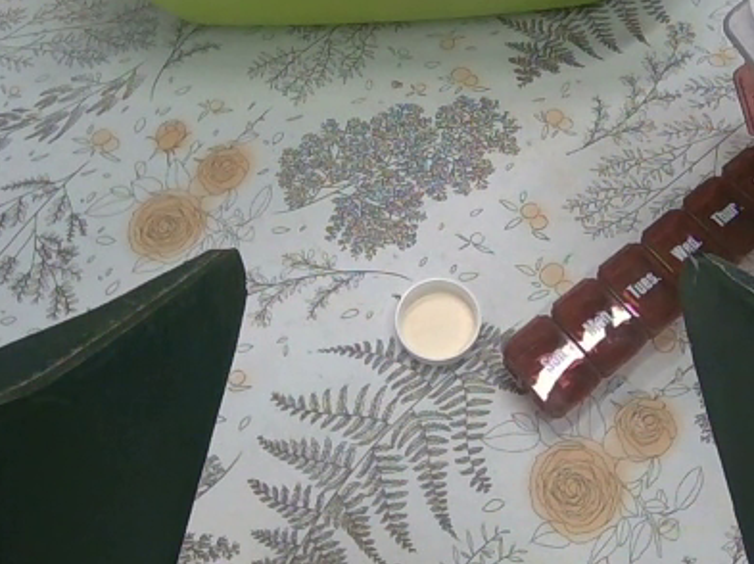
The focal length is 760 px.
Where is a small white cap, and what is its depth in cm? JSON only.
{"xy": [436, 311], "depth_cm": 36.0}
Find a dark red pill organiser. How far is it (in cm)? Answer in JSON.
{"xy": [607, 317], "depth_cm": 33.5}
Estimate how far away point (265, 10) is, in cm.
42.3
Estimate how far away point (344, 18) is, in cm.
43.7
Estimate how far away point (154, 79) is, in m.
0.43
